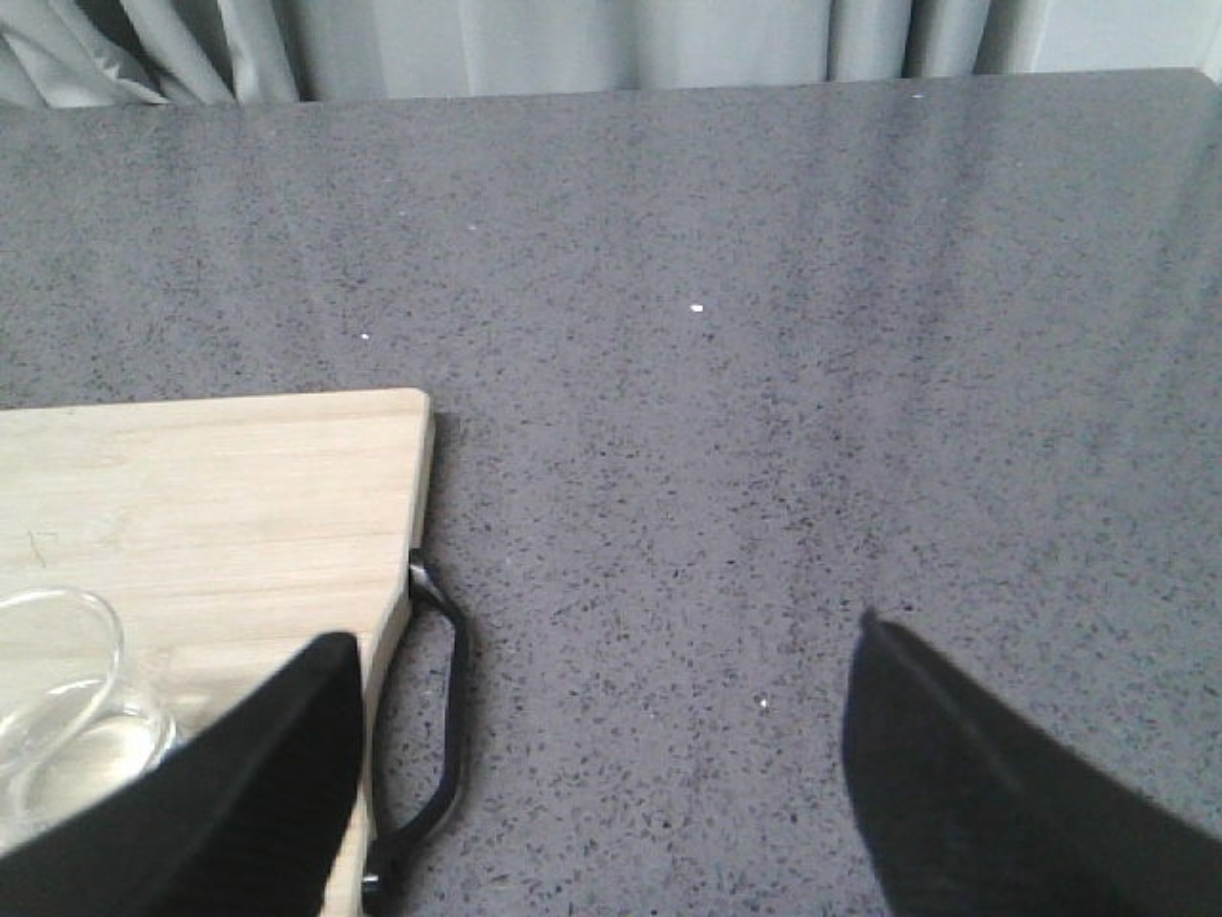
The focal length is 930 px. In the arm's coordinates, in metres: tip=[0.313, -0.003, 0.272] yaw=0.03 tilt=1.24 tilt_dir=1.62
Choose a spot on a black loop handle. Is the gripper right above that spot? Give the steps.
Black loop handle: at (392, 849)
Going straight down, the gripper lands: below the picture
Error right in the picture ≈ -0.068 m
Error up in the picture ≈ 0.050 m
Picture right, in the arm's axes = (cos(yaw), sin(yaw)) = (cos(0.03), sin(0.03)) = (1.000, 0.030)
Picture up, in the arm's axes = (-sin(yaw), cos(yaw)) = (-0.030, 1.000)
Move = error right × picture right + error up × picture up = -0.068 × (1.000, 0.030) + 0.050 × (-0.030, 1.000) = (-0.070, 0.048) m
Target = tip + move = (0.313, -0.003) + (-0.070, 0.048) = (0.243, 0.045) m
Length of the move = √((-0.070)² + 0.048²) = 0.085 m
Lined up (within 0.02 m)? 0.085 ≥ 0.02, so no
